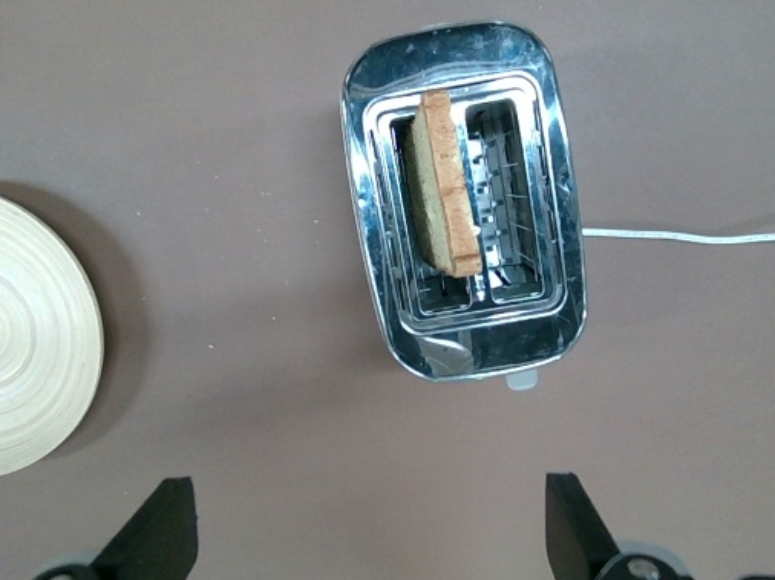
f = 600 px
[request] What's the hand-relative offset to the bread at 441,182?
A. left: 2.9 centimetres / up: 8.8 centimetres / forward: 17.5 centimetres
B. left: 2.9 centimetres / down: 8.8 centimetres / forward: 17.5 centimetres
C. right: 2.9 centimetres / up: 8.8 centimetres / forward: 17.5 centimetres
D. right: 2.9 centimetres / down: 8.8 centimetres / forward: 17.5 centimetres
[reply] C
